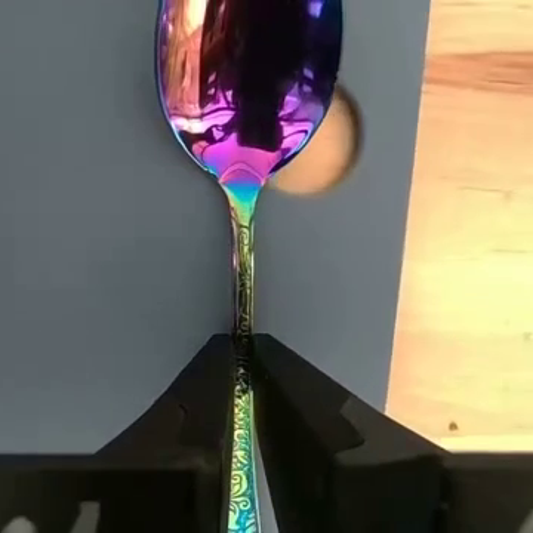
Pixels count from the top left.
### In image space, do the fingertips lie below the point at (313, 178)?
yes

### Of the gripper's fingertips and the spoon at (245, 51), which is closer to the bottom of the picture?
the gripper's fingertips

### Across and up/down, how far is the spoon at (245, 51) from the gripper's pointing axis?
left 0.1 in, then up 2.5 in

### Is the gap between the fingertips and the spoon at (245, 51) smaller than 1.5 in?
no

